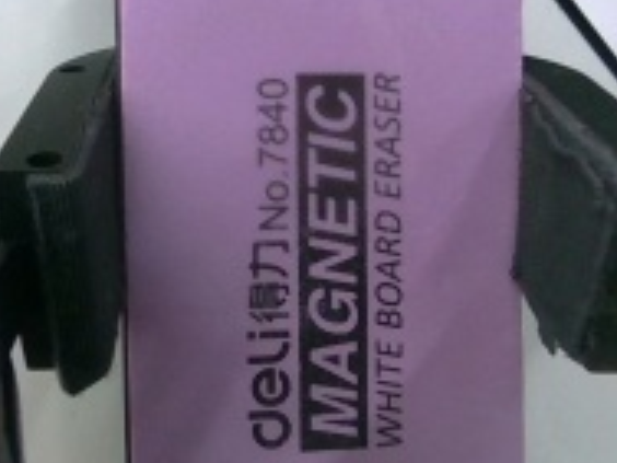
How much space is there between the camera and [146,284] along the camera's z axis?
0.10m

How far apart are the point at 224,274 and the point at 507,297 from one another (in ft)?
0.14

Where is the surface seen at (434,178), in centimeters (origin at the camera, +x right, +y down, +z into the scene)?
(1.8, -0.8, 10.4)

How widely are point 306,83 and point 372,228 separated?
0.89 inches

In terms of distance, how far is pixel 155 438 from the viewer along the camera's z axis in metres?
0.10

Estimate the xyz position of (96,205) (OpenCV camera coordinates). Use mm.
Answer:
(-26, -3, 85)

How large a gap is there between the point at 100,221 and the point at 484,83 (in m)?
0.06

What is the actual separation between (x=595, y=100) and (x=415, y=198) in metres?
0.03

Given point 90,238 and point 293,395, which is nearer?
point 90,238

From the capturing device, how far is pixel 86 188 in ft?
0.27

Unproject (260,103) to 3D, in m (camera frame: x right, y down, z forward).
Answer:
(-0.007, -0.018, 0.099)

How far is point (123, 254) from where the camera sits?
98 millimetres

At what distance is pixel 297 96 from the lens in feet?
0.33

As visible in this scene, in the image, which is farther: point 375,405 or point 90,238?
point 375,405

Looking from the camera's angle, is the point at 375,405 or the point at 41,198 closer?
the point at 41,198

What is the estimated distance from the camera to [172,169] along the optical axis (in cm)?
9.9

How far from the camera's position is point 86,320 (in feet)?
0.27

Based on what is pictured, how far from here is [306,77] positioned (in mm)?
99

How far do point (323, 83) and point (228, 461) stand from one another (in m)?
0.06

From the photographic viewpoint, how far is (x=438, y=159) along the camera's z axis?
0.339 ft

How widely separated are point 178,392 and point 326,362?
0.02 metres
